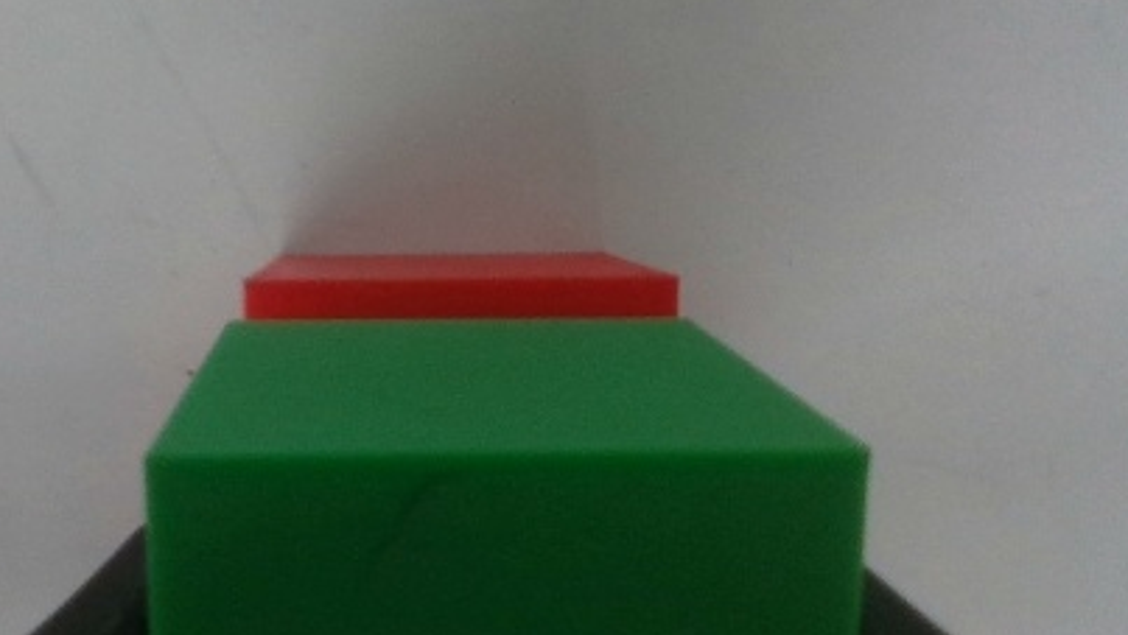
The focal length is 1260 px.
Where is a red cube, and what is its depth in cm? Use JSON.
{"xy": [460, 289], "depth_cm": 17.7}
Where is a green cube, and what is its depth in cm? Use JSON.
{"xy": [508, 572], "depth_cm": 9.7}
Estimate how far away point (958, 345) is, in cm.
19.8
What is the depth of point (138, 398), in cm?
19.3
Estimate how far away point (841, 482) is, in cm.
9.8
